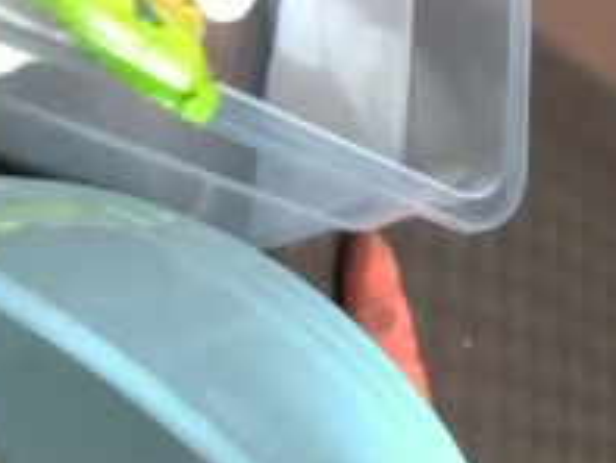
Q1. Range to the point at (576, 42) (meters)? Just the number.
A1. 0.447

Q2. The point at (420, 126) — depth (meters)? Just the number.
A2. 0.249

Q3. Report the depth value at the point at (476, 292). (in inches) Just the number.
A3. 14.1

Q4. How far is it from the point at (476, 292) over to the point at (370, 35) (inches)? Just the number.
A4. 4.6

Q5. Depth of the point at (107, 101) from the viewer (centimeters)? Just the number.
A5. 17.6

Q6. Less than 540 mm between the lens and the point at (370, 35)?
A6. Yes.

